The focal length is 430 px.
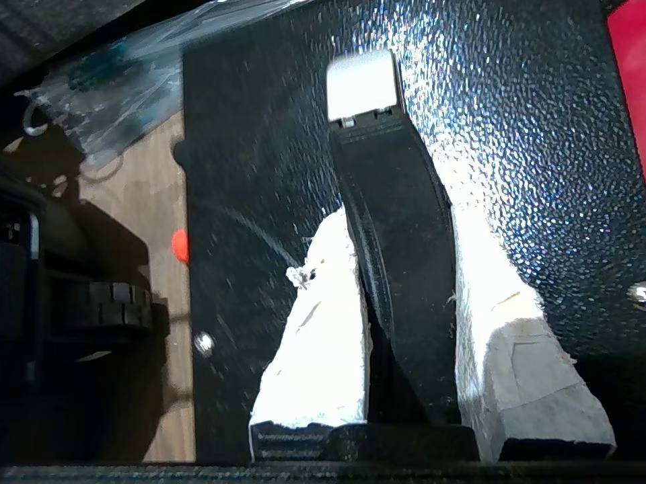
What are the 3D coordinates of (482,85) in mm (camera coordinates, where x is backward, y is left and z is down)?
(-141, -54, -53)

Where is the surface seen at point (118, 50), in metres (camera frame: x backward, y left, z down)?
(-0.657, 0.294, -0.278)

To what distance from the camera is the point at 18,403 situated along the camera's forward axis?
409 millimetres

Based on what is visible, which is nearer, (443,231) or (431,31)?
(443,231)

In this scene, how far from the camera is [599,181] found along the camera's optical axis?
0.122m

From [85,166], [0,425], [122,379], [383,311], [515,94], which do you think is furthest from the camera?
[85,166]

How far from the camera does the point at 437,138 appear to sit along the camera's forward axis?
14.2 cm

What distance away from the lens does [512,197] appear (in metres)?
0.130

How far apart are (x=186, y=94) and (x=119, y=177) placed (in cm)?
57.7

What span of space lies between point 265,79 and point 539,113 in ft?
0.332

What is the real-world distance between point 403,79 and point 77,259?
0.564m

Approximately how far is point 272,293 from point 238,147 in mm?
58

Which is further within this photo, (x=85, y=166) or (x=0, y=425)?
(x=85, y=166)

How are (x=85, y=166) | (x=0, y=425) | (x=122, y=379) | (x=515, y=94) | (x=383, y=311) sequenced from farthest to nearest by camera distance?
1. (x=85, y=166)
2. (x=122, y=379)
3. (x=0, y=425)
4. (x=515, y=94)
5. (x=383, y=311)

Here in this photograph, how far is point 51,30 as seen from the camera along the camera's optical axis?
630 millimetres

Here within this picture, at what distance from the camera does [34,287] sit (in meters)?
0.453

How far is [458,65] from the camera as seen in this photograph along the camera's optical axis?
14.5 centimetres

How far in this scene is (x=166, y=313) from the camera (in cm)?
58.8

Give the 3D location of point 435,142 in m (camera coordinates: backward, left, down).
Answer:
(-0.141, -0.038, -0.033)

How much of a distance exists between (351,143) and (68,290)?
0.475 metres

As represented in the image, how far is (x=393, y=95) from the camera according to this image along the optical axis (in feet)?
0.458

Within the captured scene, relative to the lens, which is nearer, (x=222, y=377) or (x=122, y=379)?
(x=222, y=377)

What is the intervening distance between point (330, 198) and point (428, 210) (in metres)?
0.045
